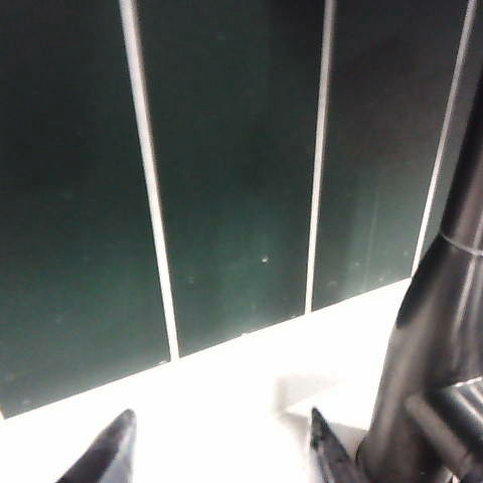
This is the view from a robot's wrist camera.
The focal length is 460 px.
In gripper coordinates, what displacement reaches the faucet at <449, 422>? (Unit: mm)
right by 77, then down by 63, then forward by 54
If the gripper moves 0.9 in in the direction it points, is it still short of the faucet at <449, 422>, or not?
yes
